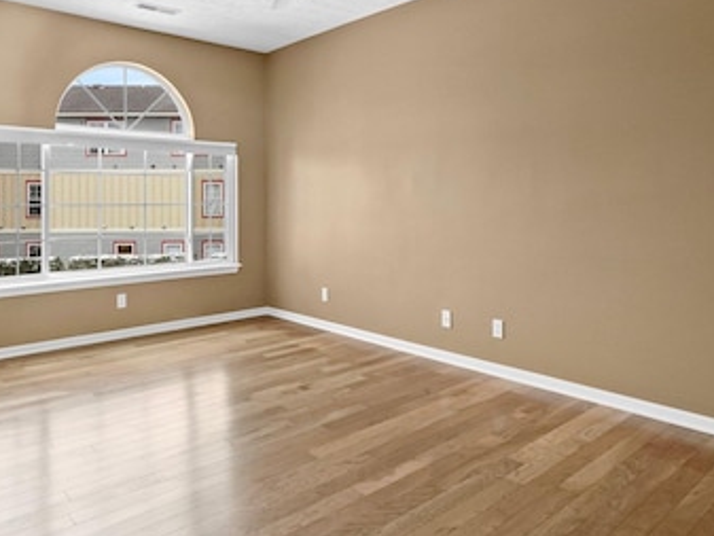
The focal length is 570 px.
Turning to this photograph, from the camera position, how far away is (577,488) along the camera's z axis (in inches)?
104

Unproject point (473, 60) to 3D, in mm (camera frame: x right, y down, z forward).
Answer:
(852, -1545, 4108)

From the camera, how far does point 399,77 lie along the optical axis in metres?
4.65

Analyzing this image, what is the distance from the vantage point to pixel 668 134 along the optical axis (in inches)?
127

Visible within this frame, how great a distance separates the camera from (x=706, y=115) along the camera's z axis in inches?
122

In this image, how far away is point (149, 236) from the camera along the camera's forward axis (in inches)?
215

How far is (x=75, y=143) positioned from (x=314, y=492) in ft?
11.9

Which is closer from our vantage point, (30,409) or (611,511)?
(611,511)

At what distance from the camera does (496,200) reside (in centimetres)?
409

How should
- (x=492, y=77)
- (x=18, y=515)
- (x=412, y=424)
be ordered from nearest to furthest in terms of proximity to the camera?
1. (x=18, y=515)
2. (x=412, y=424)
3. (x=492, y=77)

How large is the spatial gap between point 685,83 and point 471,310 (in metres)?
2.02

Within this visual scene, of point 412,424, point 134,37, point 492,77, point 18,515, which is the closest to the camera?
point 18,515

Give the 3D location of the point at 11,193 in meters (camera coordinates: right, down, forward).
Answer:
(-2.94, -0.64, 4.63)

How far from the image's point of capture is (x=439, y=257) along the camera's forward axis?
4.51 meters

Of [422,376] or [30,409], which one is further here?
[422,376]

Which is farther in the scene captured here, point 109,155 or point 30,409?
point 109,155

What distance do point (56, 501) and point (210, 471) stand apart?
648 mm

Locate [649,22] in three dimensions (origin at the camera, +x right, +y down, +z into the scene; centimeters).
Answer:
(168, -143, 324)

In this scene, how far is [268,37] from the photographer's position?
209 inches

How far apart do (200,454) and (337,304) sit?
2649mm

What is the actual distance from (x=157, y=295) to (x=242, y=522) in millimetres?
3385

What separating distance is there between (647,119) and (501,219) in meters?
1.14

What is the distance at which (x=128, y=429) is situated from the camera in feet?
10.3
